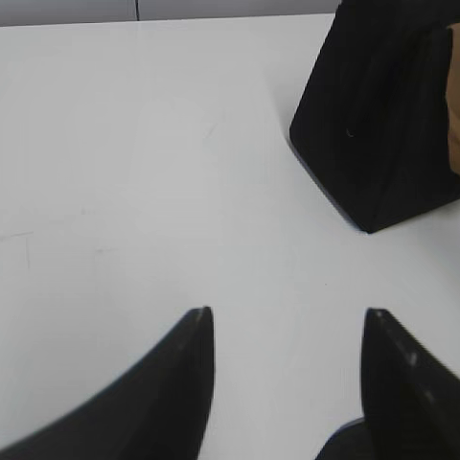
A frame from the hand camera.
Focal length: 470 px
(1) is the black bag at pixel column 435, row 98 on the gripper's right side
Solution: Yes
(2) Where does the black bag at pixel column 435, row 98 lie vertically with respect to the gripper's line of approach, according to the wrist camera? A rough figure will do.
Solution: Up: 35 mm
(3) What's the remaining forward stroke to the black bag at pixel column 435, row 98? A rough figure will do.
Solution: 235 mm
